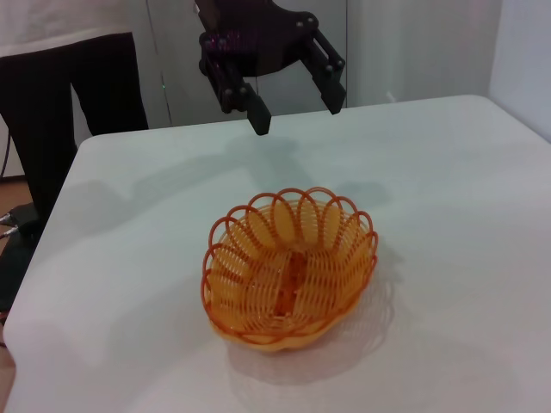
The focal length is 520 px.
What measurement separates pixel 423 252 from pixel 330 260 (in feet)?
0.308

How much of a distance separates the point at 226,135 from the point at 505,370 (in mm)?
482

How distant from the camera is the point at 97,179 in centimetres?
63.7

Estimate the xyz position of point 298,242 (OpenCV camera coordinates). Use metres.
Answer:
(0.016, 0.033, 0.493)

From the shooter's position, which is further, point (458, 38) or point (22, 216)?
point (22, 216)

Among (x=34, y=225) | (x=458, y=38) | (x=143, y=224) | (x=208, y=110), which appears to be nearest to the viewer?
(x=143, y=224)

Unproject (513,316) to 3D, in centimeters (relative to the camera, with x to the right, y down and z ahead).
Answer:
(18.7, 8.7, 42.5)

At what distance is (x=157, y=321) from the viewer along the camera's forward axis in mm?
431

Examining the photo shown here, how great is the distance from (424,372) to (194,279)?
0.212 meters

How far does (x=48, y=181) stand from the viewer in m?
1.178

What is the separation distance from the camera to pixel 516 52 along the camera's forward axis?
0.745 m

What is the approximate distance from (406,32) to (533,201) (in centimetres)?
73.9

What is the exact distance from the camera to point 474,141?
696mm

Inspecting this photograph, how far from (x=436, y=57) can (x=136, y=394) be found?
0.928 meters

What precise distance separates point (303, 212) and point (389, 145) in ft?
0.815

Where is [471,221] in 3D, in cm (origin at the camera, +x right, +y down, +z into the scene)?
(19.5, 1.4, 54.0)

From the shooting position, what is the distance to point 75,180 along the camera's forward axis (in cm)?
63.6

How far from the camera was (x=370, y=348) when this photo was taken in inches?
15.72

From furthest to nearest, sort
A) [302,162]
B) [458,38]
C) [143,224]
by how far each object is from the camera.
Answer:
[458,38], [302,162], [143,224]

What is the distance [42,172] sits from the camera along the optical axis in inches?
45.66

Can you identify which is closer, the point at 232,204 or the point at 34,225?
the point at 232,204

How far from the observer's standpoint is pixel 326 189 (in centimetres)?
55.6

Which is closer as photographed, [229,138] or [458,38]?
[229,138]
